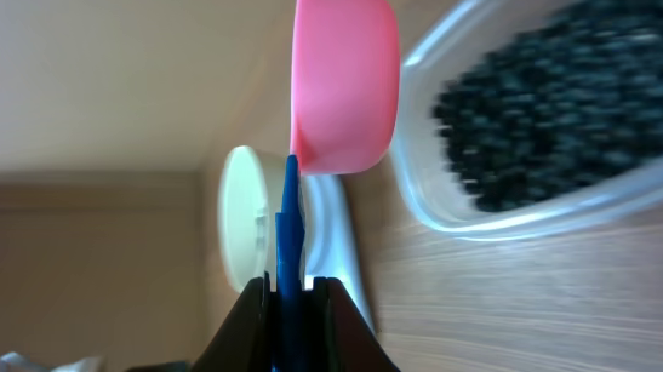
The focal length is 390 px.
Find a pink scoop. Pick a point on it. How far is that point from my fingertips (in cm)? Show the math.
Where the fingertips would meet: at (296, 297), depth ≈ 9.5 cm
Pink scoop: at (346, 57), depth ≈ 12.4 cm
Forward = object depth - fingertip depth = 12.4 - 9.5 = 2.9 cm
Right of the fingertips ≈ 1.5 cm
Down from the fingertips ≈ -6.5 cm
Distance = √(forward² + right² + down²) = √(2.9² + 1.5² + (-6.5)²) = 7.3 cm
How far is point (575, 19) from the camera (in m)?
0.190
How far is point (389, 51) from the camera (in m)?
0.127
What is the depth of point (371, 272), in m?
0.397
